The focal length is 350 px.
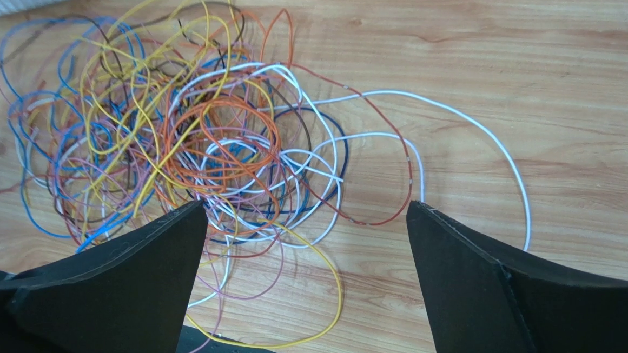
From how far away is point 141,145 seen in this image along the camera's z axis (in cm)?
29.3

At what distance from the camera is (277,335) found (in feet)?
0.856

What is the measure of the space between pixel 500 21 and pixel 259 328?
0.939ft

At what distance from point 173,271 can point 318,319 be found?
16.7 cm

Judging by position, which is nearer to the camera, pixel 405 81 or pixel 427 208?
pixel 427 208

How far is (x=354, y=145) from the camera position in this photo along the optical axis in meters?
0.262

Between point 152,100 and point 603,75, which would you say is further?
point 152,100

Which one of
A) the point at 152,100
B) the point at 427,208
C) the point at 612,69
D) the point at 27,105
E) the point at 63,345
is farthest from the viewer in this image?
the point at 27,105

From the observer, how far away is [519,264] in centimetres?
8.0

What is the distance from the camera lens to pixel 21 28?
0.355 m

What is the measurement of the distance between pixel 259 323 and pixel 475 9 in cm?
28.3

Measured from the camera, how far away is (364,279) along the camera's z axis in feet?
0.823

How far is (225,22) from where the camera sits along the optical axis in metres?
0.299

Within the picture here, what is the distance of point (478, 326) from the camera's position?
0.088m

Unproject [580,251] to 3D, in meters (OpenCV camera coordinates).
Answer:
(0.169, 0.047, 0.223)

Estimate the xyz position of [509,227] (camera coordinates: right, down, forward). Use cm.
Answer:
(13.0, 3.4, 23.3)

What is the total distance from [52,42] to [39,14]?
0.128 ft
